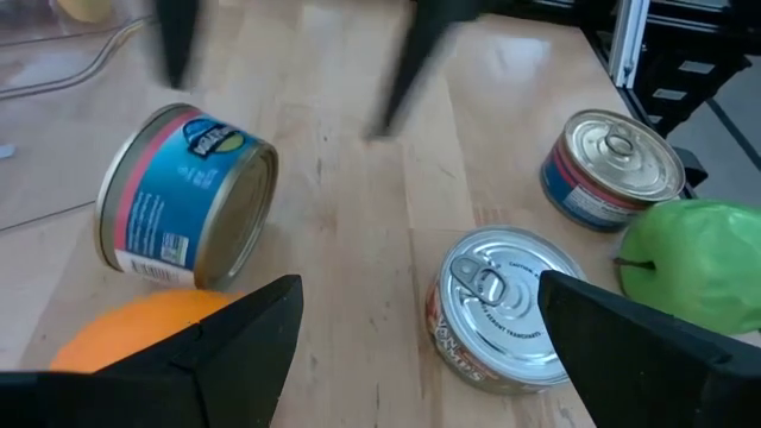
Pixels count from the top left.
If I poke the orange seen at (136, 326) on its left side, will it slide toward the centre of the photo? yes
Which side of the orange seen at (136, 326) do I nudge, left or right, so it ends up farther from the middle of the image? right
